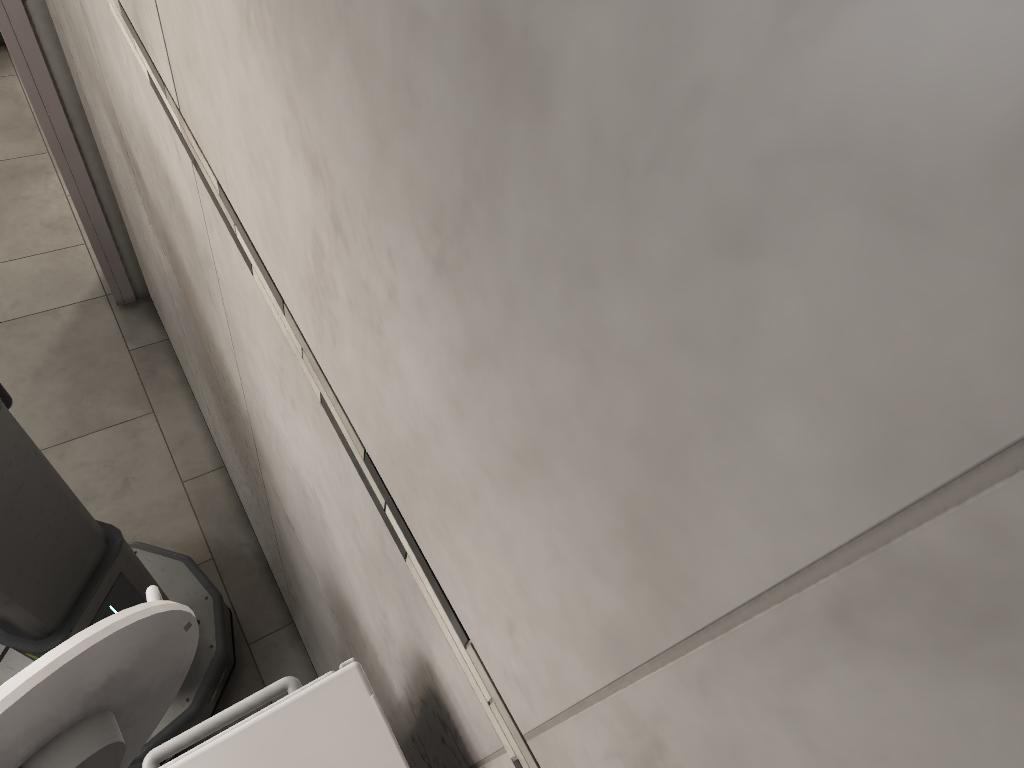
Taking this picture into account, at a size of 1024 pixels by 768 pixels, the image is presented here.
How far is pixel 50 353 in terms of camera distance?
245.2 centimetres

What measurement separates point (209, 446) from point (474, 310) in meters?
2.394

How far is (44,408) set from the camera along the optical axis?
2.332m

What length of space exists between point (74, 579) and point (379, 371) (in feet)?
3.589

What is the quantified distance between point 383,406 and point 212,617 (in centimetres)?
173.8

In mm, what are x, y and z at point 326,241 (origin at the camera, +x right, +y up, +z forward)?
(-104, 80, 374)

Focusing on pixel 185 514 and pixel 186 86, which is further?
pixel 185 514

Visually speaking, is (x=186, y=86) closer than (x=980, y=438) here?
No

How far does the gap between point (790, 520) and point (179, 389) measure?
2.663 meters

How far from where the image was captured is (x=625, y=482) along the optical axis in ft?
0.659

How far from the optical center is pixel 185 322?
1528mm

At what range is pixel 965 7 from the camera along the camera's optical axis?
0.089 m

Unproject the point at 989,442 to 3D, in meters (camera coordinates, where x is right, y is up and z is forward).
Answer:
(0.076, -0.009, 0.107)

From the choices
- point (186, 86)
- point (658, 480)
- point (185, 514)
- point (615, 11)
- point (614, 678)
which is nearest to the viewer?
point (615, 11)

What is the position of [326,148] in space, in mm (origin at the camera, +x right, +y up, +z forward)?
(-89, 113, 320)

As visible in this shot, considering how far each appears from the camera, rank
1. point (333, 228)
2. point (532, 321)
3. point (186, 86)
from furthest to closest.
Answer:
1. point (186, 86)
2. point (333, 228)
3. point (532, 321)

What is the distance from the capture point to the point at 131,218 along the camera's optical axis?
6.215ft

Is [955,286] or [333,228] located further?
[333,228]

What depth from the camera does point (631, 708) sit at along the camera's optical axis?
25.2 cm

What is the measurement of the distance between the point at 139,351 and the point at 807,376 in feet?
9.233

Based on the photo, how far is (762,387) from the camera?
0.467 ft

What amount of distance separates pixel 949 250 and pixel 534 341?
130 mm

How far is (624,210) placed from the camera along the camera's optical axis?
0.523 ft
